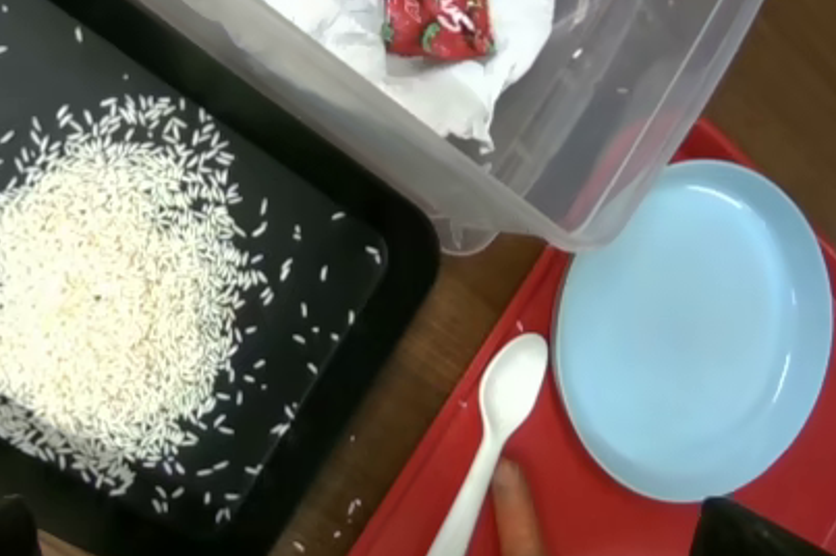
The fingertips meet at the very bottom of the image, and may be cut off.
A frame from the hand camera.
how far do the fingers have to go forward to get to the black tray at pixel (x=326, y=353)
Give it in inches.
8.1 inches.
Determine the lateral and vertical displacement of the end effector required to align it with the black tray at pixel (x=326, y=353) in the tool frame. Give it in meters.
0.020 meters left, 0.094 meters down.
